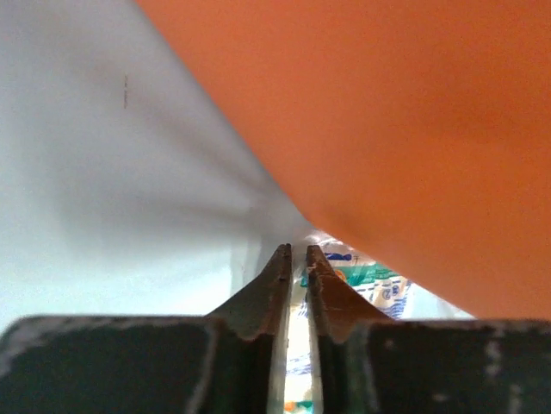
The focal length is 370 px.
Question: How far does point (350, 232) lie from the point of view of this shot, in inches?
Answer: 4.7 in.

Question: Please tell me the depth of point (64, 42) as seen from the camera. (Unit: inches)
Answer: 4.2 in.

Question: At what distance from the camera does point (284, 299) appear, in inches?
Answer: 3.8 in.

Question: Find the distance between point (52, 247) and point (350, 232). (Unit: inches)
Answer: 3.6 in.

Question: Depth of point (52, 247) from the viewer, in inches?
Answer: 4.6 in.

